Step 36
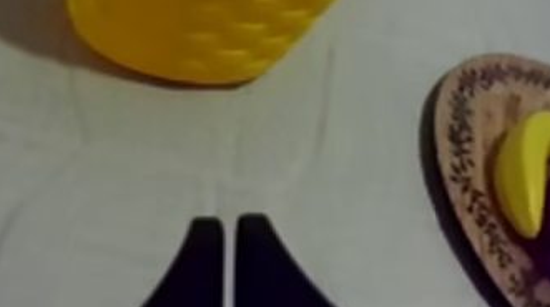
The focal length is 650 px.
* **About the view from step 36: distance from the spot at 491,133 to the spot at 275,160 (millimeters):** 188
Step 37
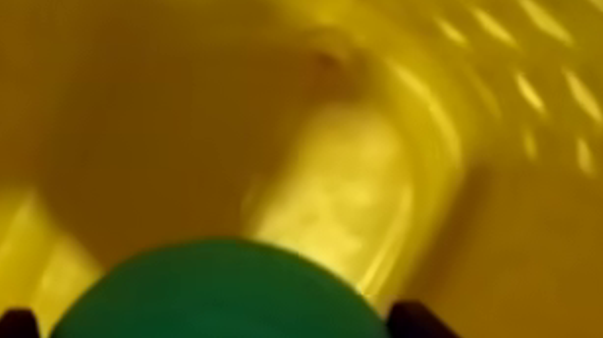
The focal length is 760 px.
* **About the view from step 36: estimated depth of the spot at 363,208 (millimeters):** 394
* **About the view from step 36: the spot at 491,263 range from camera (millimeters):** 387
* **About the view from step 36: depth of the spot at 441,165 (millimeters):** 428
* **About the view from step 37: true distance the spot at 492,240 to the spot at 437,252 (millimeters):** 20
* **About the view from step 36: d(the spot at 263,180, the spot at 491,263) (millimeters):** 154
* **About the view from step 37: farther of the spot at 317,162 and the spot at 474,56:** spot at 317,162
